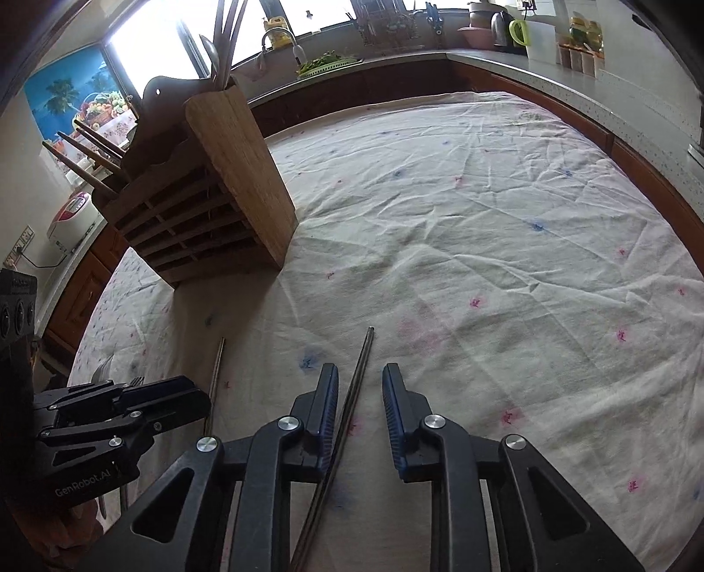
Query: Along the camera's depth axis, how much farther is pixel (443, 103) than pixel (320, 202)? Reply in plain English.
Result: Along the optical axis, pixel (443, 103) is offset behind pixel (320, 202) by 10.2 centimeters.
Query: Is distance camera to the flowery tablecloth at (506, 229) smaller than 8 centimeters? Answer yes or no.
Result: no
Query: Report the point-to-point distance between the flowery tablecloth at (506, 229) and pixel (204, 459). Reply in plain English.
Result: Pixel (204, 459) lies at a distance from the flowery tablecloth at (506, 229) of about 19.8 centimeters.
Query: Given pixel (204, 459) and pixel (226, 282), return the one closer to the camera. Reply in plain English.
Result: Comparing how far pixel (204, 459) and pixel (226, 282) are from the camera, the nearer is pixel (204, 459).
